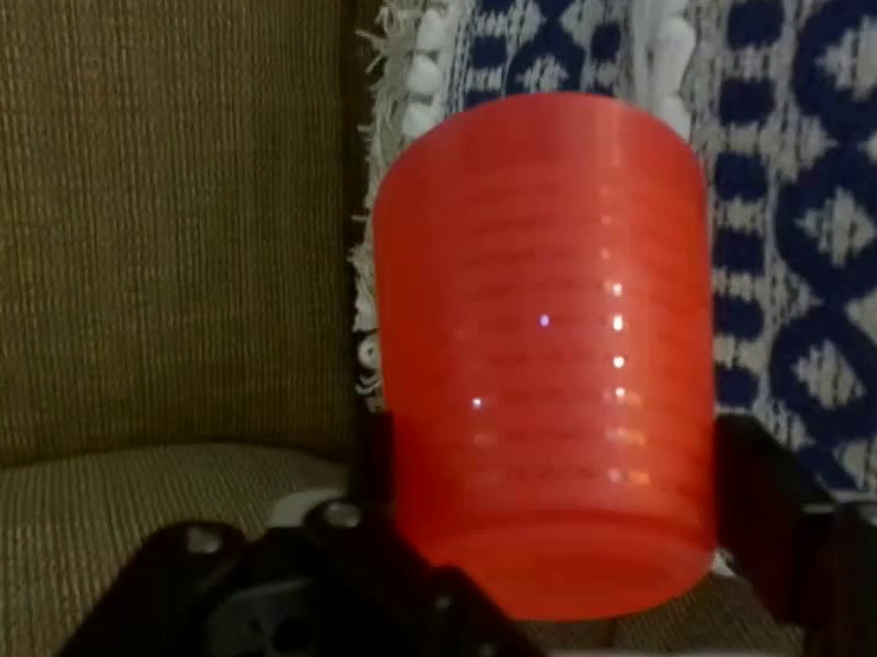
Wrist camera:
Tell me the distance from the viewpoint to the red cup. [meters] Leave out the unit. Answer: 0.151
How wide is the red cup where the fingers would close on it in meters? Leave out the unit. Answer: 0.061
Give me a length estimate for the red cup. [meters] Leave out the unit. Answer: 0.099
